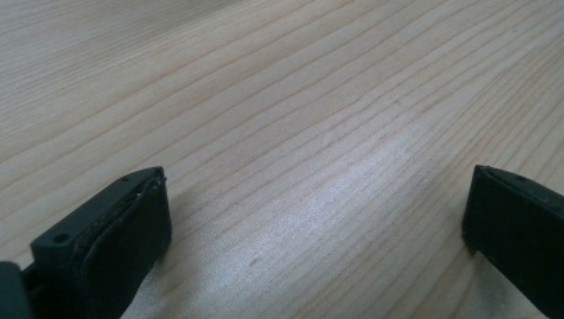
Q1. Along the viewing direction, how far away is the surface at (184, 198)? Use a full sentence.
A1. In camera coordinates, the surface at (184, 198) has a depth of 10.3 centimetres.

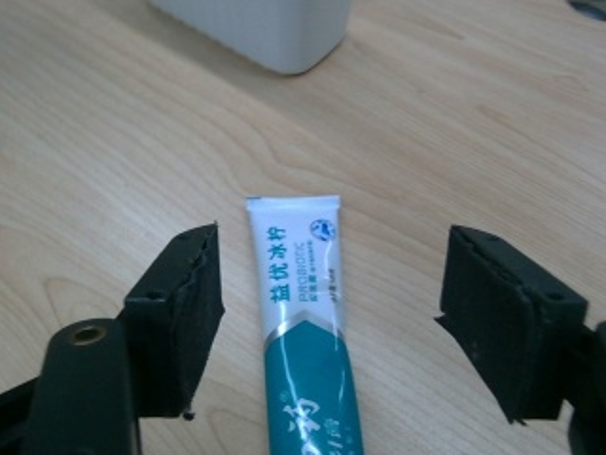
Q2. Along the viewing direction, how far away is the surface at (247, 103)? Use a full sentence.
A2. In camera coordinates, the surface at (247, 103) has a depth of 24.3 centimetres.

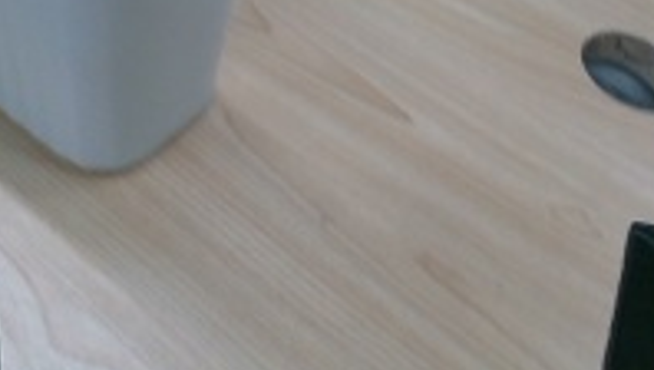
Q3. Along the viewing direction, how far away is the surface at (163, 345)? Use a full sentence.
A3. In camera coordinates, the surface at (163, 345) has a depth of 21.7 centimetres.

